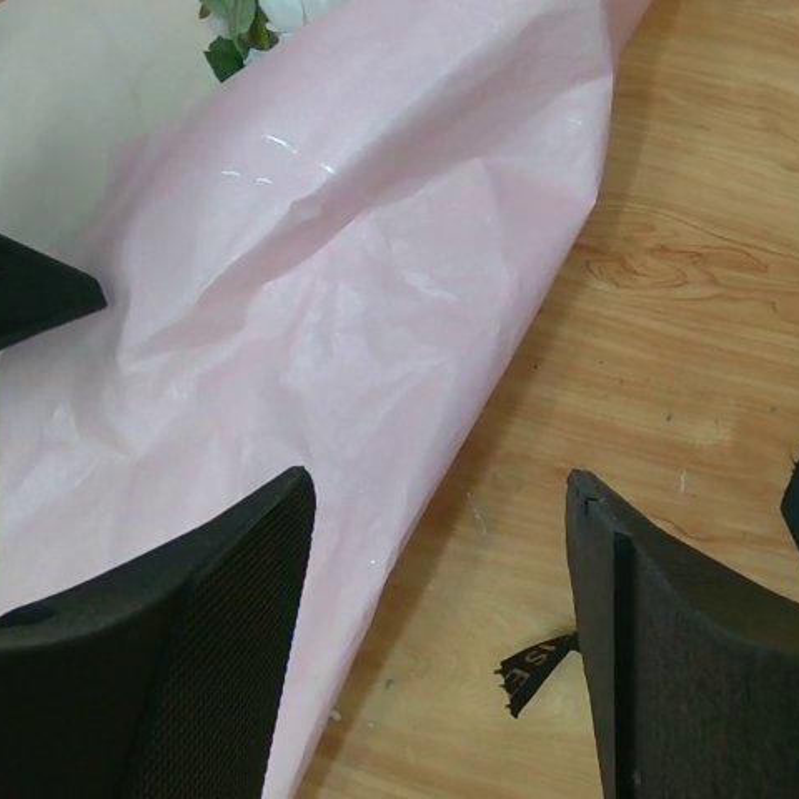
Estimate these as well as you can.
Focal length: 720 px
* **the pink paper @ <330, 240> side-to-side offset (meters; use signs: + is right):** -0.051
* **depth at the pink paper @ <330, 240> (meters):** 0.291
